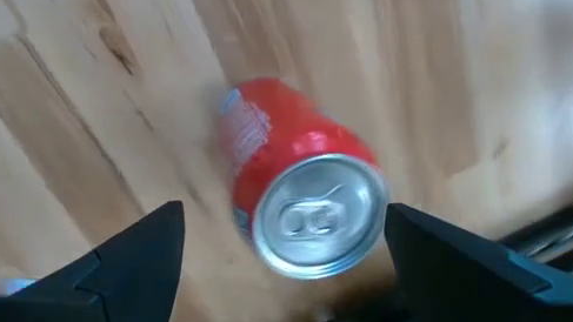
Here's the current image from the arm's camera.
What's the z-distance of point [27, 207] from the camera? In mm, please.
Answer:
It's 235 mm away.
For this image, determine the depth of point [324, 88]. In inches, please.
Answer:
It's about 10.3 in away.
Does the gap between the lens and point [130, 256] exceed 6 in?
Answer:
No.
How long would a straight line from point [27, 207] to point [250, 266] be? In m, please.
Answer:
Roughly 0.162 m in a straight line.
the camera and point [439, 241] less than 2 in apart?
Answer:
No.
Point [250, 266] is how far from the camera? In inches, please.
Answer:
I'd estimate 11.8 in.
